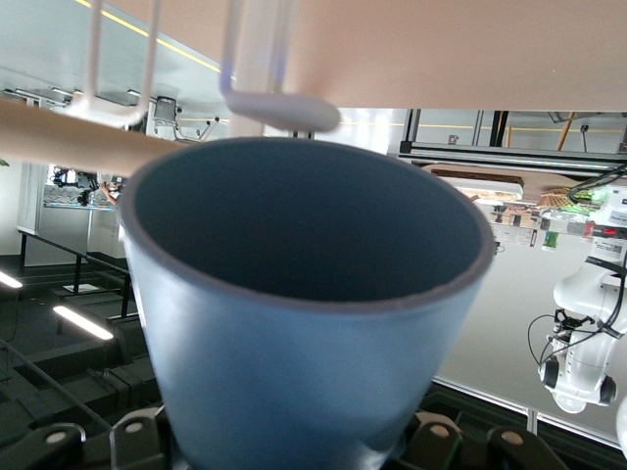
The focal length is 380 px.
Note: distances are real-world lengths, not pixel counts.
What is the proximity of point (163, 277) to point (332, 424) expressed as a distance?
42 mm

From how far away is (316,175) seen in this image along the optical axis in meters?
0.112

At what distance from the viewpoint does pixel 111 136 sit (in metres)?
0.105

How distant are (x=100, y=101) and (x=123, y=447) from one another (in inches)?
5.11

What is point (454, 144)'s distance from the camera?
115.3cm

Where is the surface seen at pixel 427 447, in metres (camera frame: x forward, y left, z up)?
(0.101, -0.030, -0.056)

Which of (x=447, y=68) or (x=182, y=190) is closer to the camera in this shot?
(x=182, y=190)

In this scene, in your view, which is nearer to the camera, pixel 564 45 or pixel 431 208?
pixel 431 208

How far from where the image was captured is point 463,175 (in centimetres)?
126.6

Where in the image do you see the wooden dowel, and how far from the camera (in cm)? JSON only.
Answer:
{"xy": [59, 131], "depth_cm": 9.5}

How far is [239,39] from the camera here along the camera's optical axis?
16.4cm

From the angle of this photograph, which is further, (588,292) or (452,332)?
(588,292)

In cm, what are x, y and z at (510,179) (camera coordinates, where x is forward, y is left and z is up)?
(118.2, -60.8, 18.7)

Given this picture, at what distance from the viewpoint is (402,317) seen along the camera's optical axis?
0.209 ft

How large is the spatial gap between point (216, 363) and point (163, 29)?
49.5 centimetres

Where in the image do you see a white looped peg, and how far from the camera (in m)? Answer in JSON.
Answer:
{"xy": [279, 106], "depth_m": 0.104}

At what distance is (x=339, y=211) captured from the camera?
11.6cm

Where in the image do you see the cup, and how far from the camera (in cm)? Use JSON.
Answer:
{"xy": [294, 323], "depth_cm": 5.9}

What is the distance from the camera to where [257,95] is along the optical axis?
4.58 inches

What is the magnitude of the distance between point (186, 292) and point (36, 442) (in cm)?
8.0
